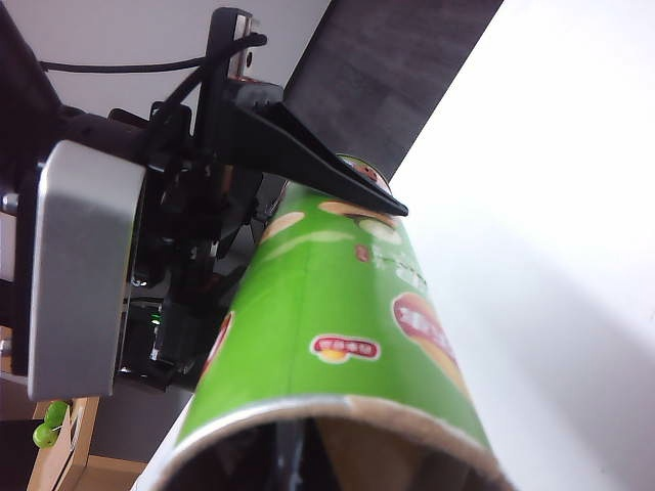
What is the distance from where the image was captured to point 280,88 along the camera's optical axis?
8.18 inches

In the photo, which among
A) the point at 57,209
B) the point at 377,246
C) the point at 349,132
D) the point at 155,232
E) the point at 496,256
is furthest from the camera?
the point at 349,132

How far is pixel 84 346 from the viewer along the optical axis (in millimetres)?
125

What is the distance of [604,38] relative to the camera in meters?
0.379

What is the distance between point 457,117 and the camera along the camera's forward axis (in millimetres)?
504

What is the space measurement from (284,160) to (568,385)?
243mm

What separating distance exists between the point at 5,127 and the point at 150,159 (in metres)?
0.055

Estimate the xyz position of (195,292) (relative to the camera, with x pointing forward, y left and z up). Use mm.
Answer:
(210, 62, -22)

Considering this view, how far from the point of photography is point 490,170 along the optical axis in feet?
1.420

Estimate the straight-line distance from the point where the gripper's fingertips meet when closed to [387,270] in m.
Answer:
0.053

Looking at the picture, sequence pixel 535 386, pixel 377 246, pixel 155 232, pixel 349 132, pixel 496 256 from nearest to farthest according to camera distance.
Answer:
pixel 377 246 → pixel 155 232 → pixel 535 386 → pixel 496 256 → pixel 349 132

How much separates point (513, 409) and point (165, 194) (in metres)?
0.274

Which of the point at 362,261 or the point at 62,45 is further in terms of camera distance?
the point at 62,45

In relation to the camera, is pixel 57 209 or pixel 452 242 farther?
pixel 452 242

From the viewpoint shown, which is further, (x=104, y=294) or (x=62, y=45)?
(x=62, y=45)

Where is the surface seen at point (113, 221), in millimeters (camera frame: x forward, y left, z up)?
(118, 56, 6)

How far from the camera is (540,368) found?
1.051 ft

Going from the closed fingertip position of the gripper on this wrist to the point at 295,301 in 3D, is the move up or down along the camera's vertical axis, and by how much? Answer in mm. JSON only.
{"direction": "up", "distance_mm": 23}

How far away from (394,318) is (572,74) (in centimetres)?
37.7

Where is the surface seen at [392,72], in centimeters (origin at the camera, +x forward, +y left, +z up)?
(207.5, -26.3, 76.5)

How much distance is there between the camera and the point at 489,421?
0.338 meters

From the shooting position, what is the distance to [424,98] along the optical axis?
5.823 feet

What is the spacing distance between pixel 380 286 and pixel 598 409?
233 millimetres

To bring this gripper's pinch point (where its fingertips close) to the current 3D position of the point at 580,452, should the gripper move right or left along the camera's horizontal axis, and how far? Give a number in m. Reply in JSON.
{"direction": "right", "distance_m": 0.157}

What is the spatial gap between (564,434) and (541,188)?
185mm

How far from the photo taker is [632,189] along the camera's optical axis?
313 mm

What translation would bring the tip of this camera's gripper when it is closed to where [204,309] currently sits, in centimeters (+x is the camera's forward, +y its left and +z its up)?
(10.6, 4.7, 0.9)
